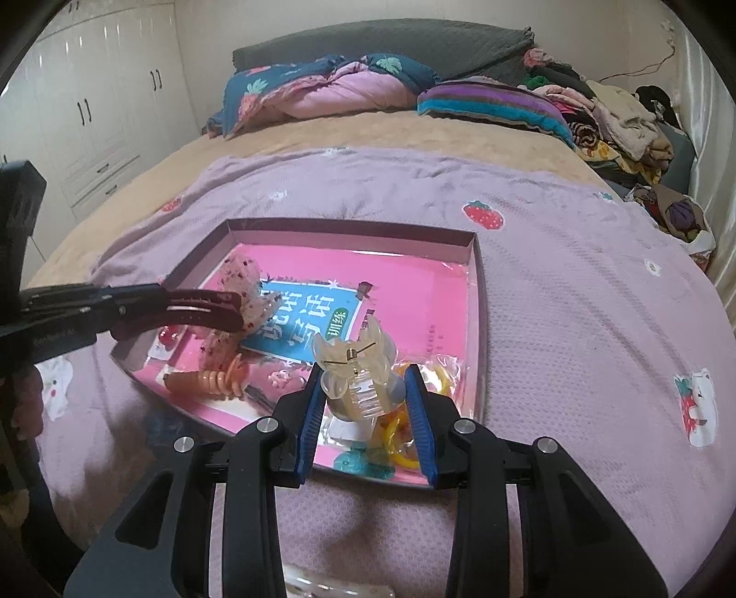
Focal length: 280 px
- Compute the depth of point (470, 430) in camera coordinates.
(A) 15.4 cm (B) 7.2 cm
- (B) 7.2 cm
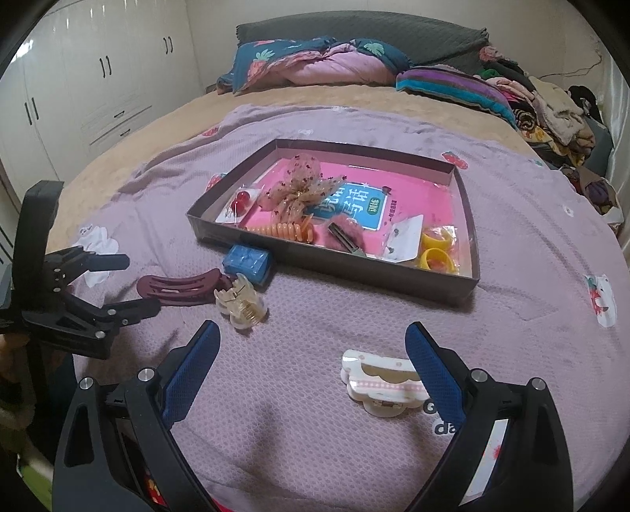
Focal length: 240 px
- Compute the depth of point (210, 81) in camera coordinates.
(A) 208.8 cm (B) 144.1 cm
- (A) 208.8 cm
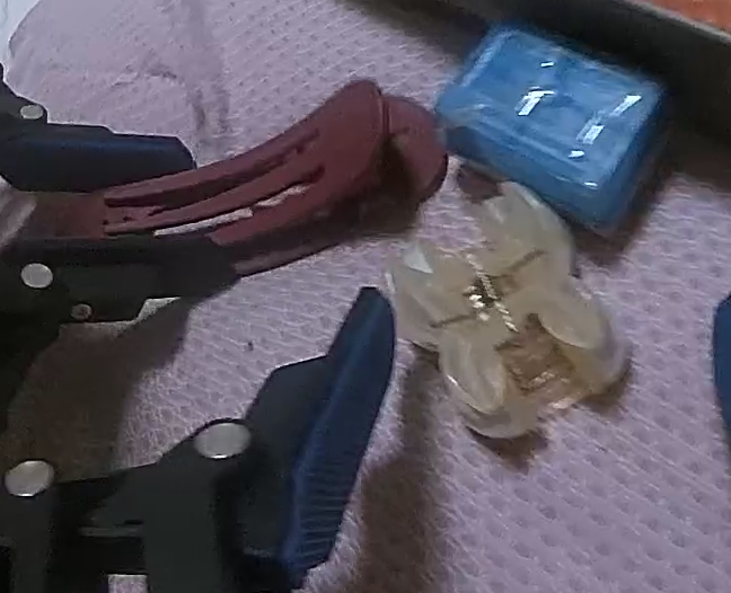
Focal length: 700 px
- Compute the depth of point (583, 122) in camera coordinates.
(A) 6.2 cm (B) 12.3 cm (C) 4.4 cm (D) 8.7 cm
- (B) 12.3 cm
